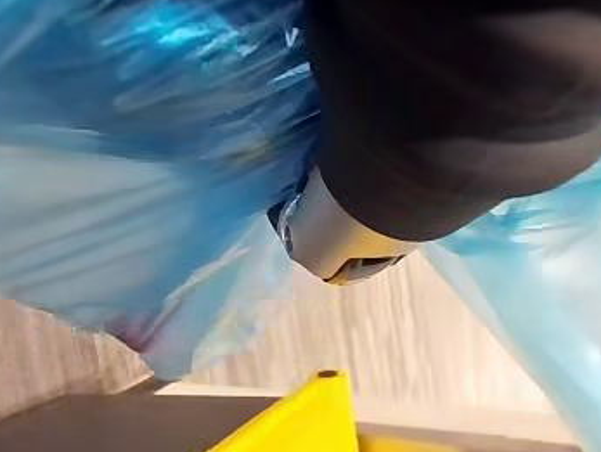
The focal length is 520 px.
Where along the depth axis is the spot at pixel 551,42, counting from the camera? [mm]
around 47 millimetres
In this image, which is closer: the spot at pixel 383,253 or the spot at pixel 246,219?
the spot at pixel 383,253
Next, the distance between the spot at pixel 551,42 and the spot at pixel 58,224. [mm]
around 114 millimetres
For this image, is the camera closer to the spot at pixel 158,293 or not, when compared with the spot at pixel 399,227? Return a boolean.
false
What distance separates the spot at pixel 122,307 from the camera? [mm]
around 152 millimetres
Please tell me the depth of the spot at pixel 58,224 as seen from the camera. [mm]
around 126 millimetres
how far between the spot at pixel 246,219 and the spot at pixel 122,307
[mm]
around 48 millimetres
